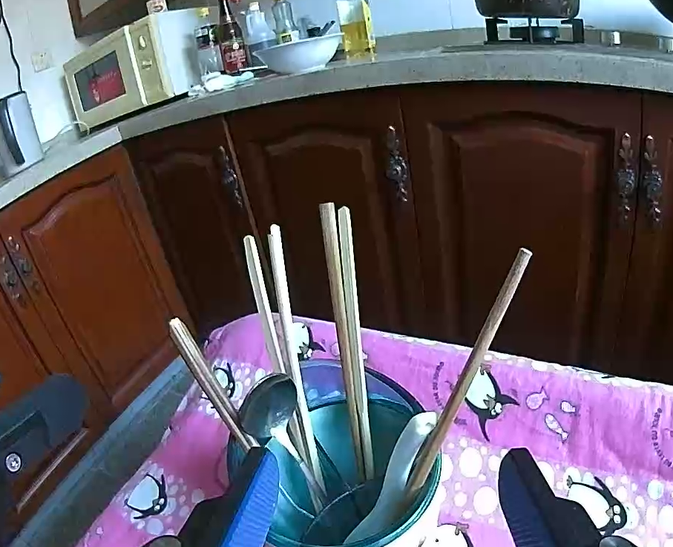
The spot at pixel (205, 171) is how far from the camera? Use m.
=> 1.051 metres.
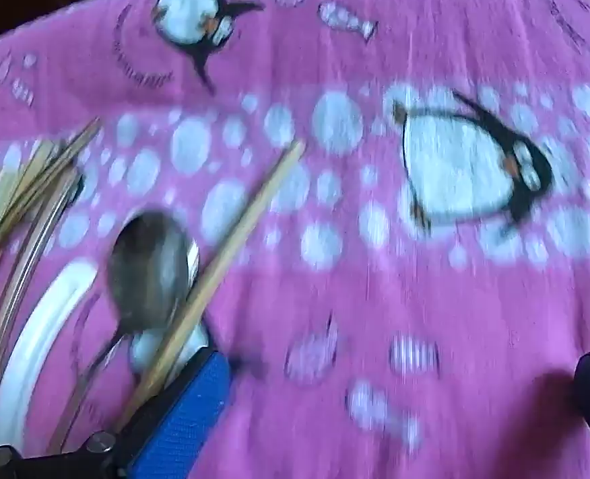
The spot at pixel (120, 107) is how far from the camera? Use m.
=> 0.169 metres.
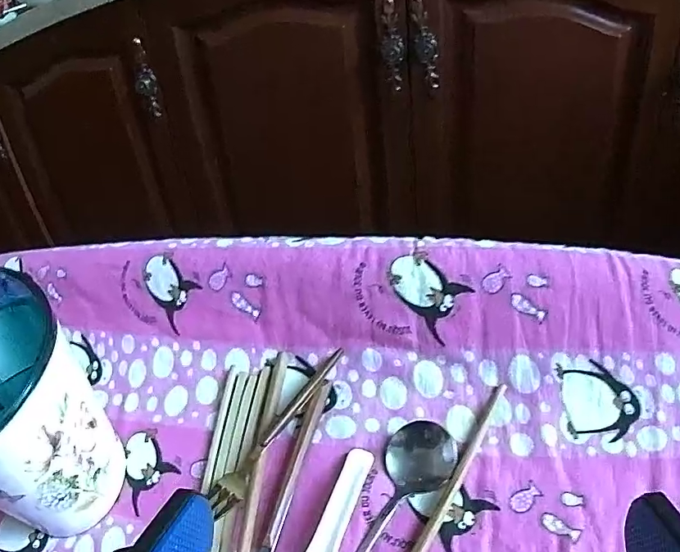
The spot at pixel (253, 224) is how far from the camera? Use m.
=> 0.928 metres.
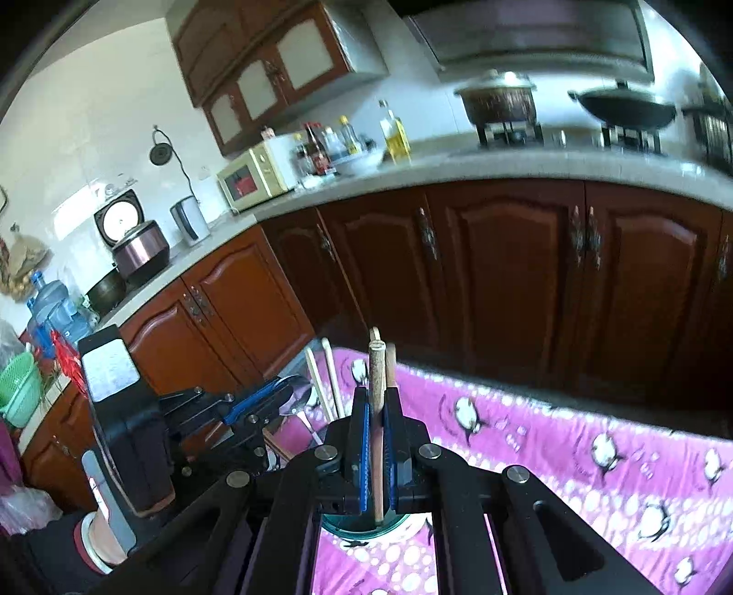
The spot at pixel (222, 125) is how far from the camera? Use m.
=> 1.179 metres.
